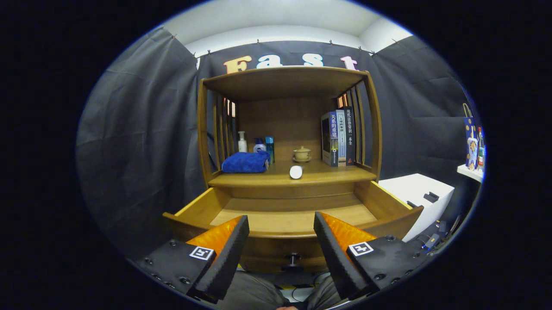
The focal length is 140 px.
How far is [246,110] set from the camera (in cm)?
70.5

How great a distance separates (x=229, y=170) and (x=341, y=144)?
46.8 cm

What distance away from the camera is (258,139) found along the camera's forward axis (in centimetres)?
70.8

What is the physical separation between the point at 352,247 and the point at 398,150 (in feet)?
4.744

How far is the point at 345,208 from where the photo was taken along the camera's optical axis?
17.39 inches

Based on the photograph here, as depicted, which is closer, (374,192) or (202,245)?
(202,245)

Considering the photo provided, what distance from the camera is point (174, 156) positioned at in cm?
89.0

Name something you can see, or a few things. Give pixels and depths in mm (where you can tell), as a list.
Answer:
- saucer [302,160]: 663 mm
- folded blue towel [245,163]: 530 mm
- countertop [327,174]: 474 mm
- drawer [293,217]: 419 mm
- white box [418,193]
- wooden cabinet [288,129]: 708 mm

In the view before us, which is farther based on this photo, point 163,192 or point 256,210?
point 163,192

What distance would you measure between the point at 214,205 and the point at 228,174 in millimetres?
155

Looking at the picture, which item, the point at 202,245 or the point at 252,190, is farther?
the point at 252,190

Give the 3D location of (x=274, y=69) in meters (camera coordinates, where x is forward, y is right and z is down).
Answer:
(0.352, -0.019, -0.327)

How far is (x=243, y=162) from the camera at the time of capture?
53.2 centimetres

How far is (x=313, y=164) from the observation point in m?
0.612

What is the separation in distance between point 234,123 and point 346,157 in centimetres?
57.1

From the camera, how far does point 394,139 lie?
987 mm

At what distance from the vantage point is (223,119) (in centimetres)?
57.7

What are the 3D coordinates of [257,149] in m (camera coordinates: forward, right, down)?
(0.703, -0.116, -0.066)
